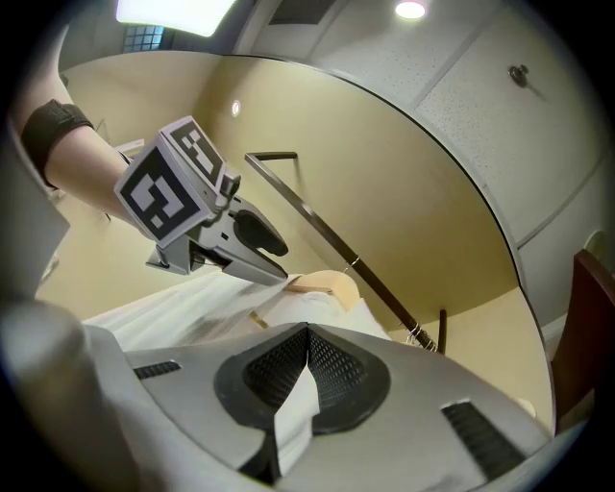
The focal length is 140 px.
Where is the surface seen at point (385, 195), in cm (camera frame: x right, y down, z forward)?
(21.5, -14.7, 36.6)

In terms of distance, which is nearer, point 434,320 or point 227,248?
point 227,248

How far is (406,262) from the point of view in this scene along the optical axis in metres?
0.408

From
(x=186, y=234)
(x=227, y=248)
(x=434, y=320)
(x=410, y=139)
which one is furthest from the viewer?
(x=434, y=320)

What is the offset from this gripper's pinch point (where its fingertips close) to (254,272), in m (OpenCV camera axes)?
(-0.052, -0.027, 0.043)

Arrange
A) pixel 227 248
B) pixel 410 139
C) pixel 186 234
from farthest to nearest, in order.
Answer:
pixel 410 139
pixel 227 248
pixel 186 234

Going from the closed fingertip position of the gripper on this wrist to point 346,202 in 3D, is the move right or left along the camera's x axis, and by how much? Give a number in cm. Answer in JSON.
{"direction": "right", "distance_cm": 12.8}

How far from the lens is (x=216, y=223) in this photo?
130mm

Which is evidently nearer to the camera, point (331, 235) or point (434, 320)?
point (331, 235)

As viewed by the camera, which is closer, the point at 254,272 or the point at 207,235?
the point at 207,235

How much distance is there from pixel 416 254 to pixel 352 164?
0.327m

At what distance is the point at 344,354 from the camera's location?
0.067 m

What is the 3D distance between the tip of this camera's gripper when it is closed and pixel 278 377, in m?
0.046

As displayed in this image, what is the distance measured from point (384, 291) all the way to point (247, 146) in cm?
80.7

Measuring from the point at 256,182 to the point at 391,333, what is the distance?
0.964 meters

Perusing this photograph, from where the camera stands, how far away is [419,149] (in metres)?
0.259

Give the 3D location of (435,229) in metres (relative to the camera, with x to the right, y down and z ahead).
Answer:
(0.341, -0.051, 0.315)

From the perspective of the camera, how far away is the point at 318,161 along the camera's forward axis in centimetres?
43.7

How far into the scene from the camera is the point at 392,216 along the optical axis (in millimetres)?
379

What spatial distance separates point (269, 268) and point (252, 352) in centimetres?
10.4

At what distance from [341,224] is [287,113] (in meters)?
0.448

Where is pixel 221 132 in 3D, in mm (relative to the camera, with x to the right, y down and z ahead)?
(-522, -694, 652)

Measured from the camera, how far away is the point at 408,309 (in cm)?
46.8

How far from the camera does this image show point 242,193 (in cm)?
63.7

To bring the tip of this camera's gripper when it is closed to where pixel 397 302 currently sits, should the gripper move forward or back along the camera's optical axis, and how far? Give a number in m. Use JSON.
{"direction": "forward", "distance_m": 0.176}

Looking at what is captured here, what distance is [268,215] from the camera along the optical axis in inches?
25.04

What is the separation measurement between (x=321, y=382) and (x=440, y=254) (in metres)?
0.450
